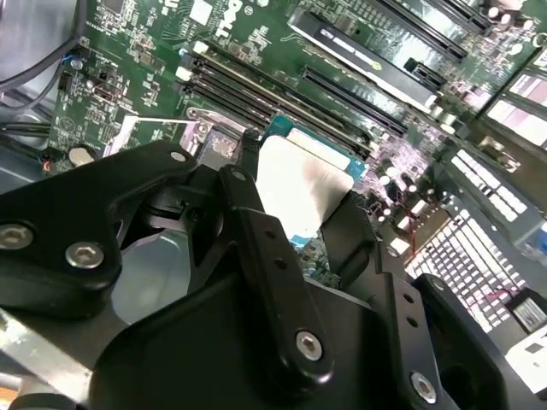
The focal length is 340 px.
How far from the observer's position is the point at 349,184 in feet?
0.479

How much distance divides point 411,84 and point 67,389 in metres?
0.188

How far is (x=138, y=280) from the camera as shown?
0.267 meters

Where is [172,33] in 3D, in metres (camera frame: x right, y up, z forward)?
(-0.068, 0.116, 0.231)

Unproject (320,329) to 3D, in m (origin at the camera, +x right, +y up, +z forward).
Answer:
(0.009, -0.025, 0.066)

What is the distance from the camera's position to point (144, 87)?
0.250 m

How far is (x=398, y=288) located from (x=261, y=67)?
0.637 ft

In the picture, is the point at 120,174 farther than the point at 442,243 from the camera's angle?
No

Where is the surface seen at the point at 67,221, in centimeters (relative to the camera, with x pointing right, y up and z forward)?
(-4.0, -0.4, 6.6)

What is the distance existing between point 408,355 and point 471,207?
212 millimetres

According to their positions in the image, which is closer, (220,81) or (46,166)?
(220,81)

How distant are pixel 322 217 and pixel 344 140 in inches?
4.94

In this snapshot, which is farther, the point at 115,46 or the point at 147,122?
the point at 147,122

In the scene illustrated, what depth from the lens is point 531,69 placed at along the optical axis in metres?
0.230

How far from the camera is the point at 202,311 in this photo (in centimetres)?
6.6

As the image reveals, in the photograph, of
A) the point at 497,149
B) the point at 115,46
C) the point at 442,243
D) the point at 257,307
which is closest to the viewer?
the point at 257,307

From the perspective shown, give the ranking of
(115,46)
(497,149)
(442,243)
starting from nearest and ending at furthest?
(497,149)
(115,46)
(442,243)

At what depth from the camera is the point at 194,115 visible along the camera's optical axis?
26.1 centimetres

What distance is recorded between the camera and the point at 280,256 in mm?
79

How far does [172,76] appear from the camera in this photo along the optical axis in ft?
0.805

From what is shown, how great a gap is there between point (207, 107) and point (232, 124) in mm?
23

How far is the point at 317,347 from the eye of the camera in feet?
0.205

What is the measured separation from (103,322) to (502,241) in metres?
0.231
